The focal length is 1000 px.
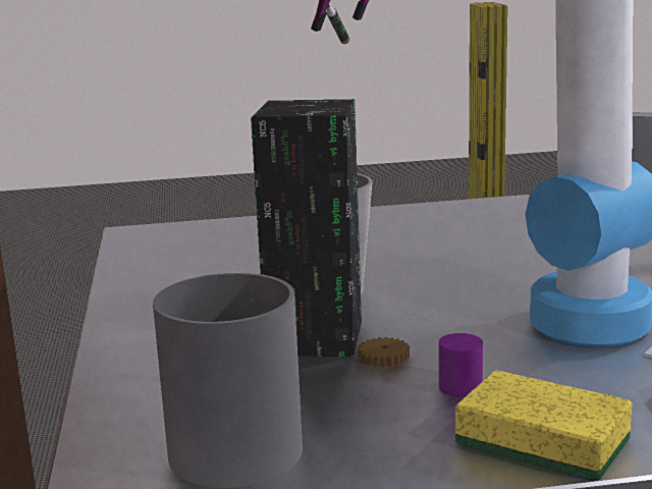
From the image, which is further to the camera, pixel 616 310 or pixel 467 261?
pixel 467 261

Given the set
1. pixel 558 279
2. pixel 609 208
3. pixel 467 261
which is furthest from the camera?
pixel 467 261

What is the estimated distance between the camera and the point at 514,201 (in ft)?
4.113

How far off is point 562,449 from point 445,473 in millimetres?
76

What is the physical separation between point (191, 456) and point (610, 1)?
46.0 centimetres

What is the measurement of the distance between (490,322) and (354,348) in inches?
5.36

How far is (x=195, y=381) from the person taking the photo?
622 millimetres

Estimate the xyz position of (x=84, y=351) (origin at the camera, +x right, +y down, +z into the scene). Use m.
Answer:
(-0.207, 0.092, 0.858)

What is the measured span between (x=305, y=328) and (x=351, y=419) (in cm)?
12.0

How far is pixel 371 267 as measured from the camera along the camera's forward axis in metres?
1.037

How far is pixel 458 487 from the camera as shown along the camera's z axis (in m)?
0.632

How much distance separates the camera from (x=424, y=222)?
1181mm

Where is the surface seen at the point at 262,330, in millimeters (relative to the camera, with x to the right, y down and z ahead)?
(-39, 53, 617)

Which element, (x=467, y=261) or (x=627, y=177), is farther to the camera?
(x=467, y=261)

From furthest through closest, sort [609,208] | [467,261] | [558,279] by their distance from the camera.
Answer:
[467,261] > [558,279] > [609,208]

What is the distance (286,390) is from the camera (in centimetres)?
64.4

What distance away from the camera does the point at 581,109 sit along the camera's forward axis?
79.3cm

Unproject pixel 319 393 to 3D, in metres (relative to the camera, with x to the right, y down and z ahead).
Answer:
(-0.005, 0.114, 0.765)

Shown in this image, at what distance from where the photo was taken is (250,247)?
3.667 ft

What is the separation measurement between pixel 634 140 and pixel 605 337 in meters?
1.393

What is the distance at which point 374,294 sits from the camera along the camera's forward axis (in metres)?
0.961

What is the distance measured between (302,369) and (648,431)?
10.63 inches
